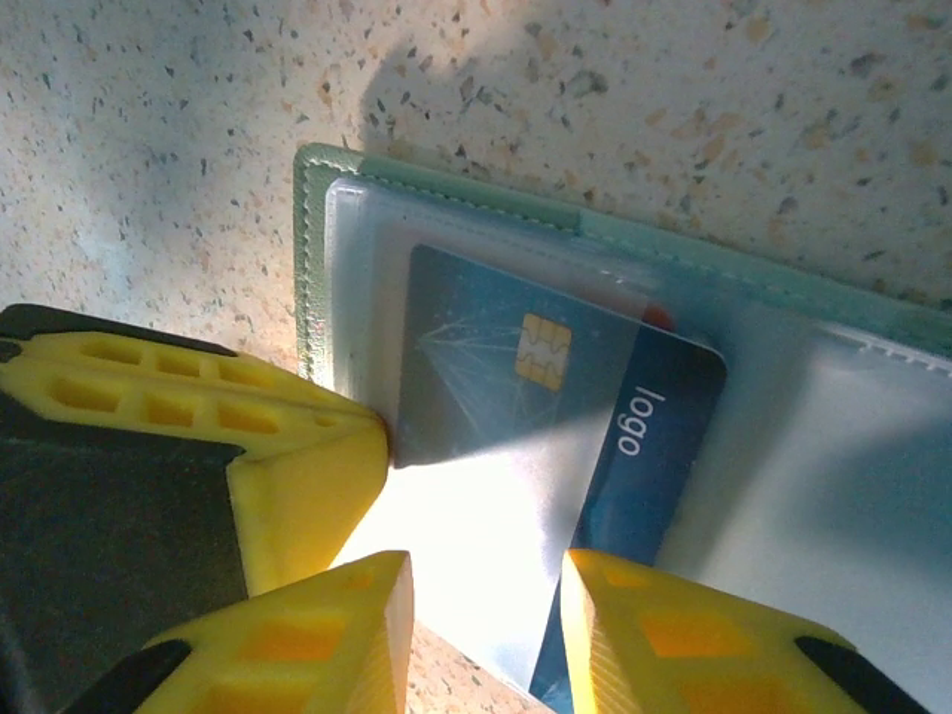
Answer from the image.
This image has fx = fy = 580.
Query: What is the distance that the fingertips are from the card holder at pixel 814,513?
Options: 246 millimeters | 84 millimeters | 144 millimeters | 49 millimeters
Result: 49 millimeters
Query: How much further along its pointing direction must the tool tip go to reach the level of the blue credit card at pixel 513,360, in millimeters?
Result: 20 millimeters
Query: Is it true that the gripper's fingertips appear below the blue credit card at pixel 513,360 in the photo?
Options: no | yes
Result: yes
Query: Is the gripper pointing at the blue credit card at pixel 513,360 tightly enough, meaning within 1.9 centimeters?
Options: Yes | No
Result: No
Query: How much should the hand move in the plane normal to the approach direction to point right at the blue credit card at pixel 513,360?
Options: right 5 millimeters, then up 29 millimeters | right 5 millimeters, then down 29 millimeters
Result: right 5 millimeters, then up 29 millimeters
